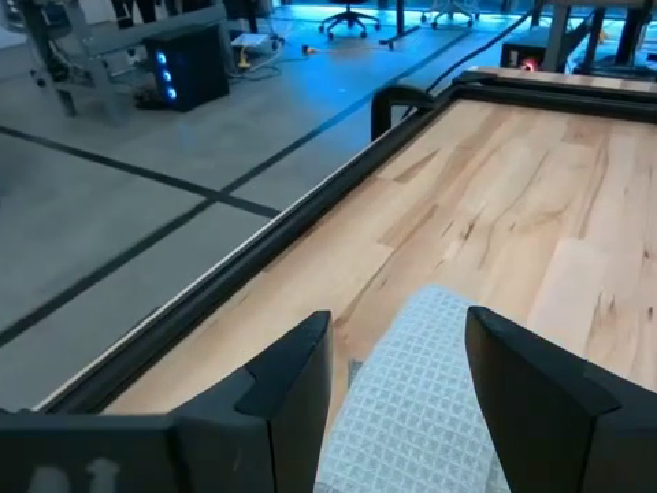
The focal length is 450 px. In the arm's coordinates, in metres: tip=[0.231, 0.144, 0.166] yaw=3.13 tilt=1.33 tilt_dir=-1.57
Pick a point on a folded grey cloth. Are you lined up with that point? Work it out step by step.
Folded grey cloth: pixel (420, 397)
Going straight down, the gripper lands: below the picture
Gap right in the picture ≈ 0.019 m
Gap up in the picture ≈ 0.085 m
Picture right, in the arm's axes = (cos(yaw), sin(yaw)) = (cos(3.13), sin(3.13)) = (-1.000, 0.012)
Picture up, in the arm's axes = (-sin(yaw), cos(yaw)) = (-0.012, -1.000)
Move = gap right * picture right + gap up * picture up = 0.019 * (-1.000, 0.012) + 0.085 * (-0.012, -1.000) = (-0.020, -0.085) m
Goal = tip + move = (0.231, 0.144) + (-0.020, -0.085) = (0.211, 0.059) m
Distance to move = sqrt((-0.020)^2 + (-0.085)^2) = 0.087 m
Lined up (within 0.02 m)? 0.087 >= 0.02, so no
